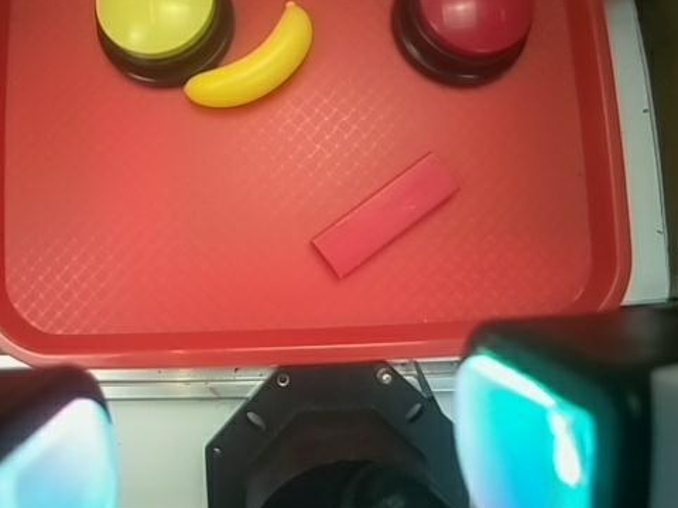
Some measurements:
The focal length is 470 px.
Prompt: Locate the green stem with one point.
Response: No green stem in view.

Prompt: What is the direct line distance between the spot at pixel (314, 95) and the block at pixel (383, 215) in m?
Response: Approx. 0.089 meters.

